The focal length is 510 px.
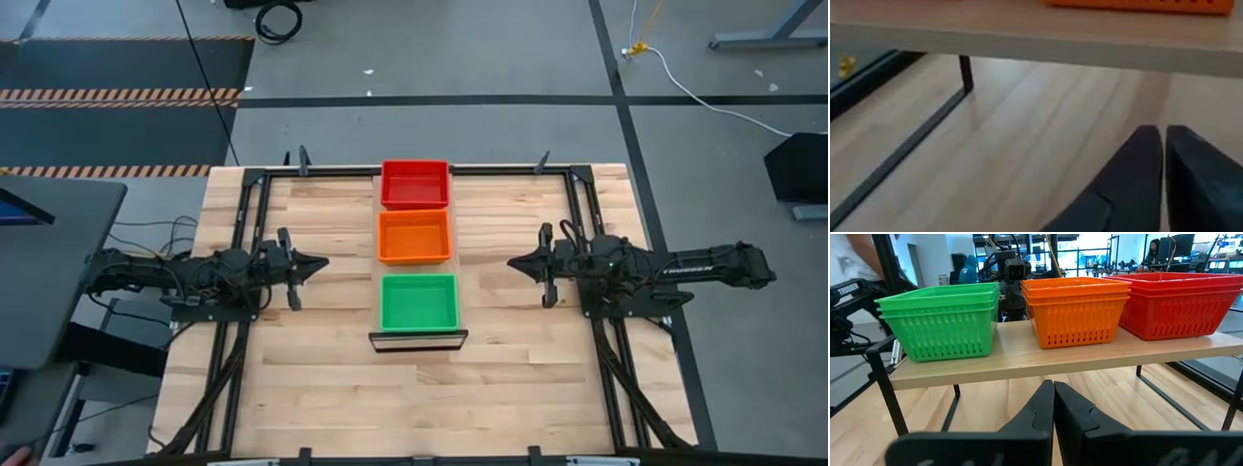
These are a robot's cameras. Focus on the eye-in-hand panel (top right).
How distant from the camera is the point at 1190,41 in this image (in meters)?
0.201

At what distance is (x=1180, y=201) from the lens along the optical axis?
3.52 inches

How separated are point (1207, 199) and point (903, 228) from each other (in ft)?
0.950

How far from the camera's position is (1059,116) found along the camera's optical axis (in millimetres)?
424

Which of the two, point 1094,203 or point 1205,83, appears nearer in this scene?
point 1094,203

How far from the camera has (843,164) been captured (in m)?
0.406

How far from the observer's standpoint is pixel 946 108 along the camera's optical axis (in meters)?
0.452

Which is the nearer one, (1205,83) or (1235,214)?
(1235,214)

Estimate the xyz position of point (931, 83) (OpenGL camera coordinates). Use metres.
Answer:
(-0.096, 0.032, -0.500)

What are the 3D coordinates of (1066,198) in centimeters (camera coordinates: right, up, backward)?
(2.1, -5.4, -33.8)

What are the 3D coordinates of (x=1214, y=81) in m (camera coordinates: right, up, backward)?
(0.163, 0.031, -0.444)

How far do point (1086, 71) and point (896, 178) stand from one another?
0.198m

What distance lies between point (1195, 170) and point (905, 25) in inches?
7.58

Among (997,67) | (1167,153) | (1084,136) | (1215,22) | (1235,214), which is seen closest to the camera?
(1235,214)

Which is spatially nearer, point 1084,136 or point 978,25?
point 978,25

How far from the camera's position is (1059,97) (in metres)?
0.448

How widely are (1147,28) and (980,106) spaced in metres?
0.255

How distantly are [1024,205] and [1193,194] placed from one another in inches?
10.39

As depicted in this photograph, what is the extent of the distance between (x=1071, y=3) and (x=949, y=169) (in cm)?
18.4

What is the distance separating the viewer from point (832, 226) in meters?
0.347

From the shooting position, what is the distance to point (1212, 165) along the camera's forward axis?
8.1 centimetres

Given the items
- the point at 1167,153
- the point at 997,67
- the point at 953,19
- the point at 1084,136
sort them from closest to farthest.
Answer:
the point at 1167,153 → the point at 953,19 → the point at 1084,136 → the point at 997,67

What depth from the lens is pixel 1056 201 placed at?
33.7 cm
